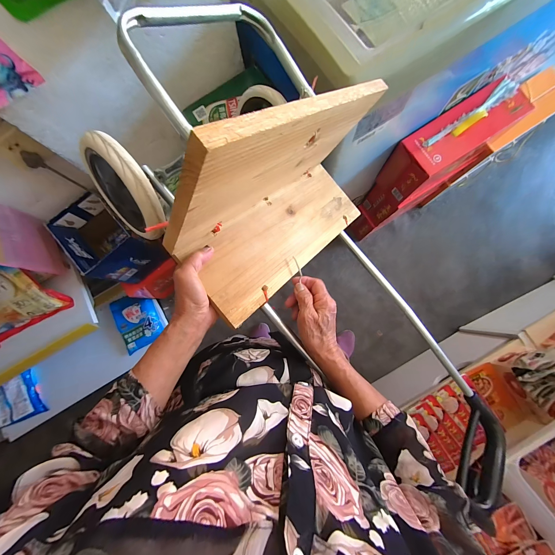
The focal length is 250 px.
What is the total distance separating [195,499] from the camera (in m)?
0.159

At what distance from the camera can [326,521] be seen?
166 millimetres

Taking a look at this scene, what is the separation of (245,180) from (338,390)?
29.8cm

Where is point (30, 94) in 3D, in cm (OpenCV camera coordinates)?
(-41.3, -30.5, 41.6)

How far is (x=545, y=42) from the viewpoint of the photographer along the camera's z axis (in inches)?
25.72

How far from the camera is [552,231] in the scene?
3.803 ft

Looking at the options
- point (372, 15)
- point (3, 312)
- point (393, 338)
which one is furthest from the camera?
point (393, 338)

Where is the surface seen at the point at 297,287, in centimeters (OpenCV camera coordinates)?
(3.0, 1.6, 37.9)

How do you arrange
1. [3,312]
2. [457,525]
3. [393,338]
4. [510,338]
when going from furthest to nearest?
[393,338] → [510,338] → [3,312] → [457,525]

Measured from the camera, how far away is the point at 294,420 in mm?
247

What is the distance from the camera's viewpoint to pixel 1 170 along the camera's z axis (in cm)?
64.9

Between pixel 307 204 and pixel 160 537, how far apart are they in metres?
0.437

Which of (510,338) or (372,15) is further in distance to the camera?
(510,338)

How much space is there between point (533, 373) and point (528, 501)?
329mm

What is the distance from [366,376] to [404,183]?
888 mm

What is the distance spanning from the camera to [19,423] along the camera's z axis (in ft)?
3.860

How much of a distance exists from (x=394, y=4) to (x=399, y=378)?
1.239 m

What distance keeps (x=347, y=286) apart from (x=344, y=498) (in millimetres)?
1061

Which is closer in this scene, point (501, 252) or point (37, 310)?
point (37, 310)

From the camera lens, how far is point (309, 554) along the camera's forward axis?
0.152m

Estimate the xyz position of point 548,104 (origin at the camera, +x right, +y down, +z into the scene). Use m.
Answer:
(0.911, -0.581, 0.837)

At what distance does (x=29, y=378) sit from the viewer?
1171 millimetres
